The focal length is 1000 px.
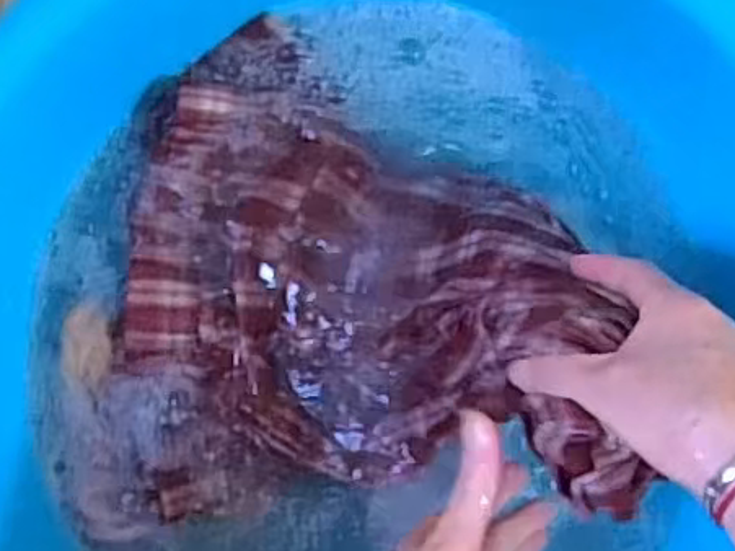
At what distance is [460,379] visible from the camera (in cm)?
50.5

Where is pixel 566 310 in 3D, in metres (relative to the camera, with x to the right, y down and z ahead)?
(0.090, 0.016, 0.448)

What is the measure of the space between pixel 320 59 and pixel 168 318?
0.17 metres

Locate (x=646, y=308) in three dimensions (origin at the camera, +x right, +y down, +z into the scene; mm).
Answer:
(120, 15, 424)

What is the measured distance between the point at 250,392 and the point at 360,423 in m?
0.07

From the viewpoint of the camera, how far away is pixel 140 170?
58.8 cm

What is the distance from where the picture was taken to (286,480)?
1.891 ft

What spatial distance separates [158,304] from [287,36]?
0.17m

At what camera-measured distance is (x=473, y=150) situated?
0.61 meters

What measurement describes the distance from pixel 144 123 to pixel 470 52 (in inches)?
7.58

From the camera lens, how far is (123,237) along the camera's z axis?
1.928ft

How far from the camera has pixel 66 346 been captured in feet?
1.90

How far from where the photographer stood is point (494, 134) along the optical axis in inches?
23.89

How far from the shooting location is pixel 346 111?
592mm

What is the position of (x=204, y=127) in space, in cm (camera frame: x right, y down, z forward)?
(-9.1, -8.2, 57.7)

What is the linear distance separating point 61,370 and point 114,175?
11.6 centimetres

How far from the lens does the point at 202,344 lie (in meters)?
0.58

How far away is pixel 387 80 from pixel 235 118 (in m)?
0.09
